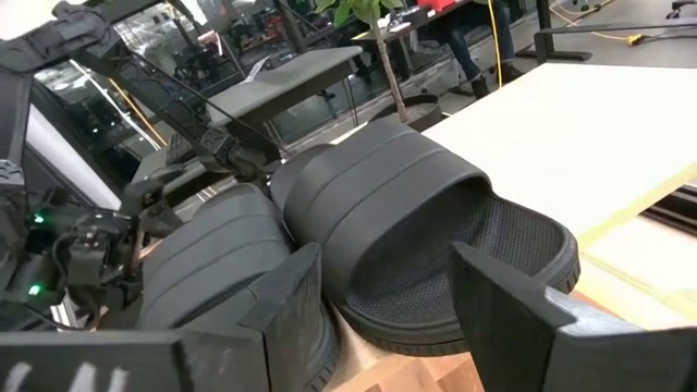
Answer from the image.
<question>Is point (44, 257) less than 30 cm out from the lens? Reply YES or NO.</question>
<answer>NO</answer>
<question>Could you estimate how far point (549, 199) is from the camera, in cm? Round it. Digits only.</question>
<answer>20</answer>
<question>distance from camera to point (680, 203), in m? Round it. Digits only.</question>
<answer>0.34</answer>
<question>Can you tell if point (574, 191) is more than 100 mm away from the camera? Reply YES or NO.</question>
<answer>YES</answer>
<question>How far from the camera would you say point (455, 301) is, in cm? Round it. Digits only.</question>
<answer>10</answer>
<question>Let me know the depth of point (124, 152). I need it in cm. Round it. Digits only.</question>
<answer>343</answer>
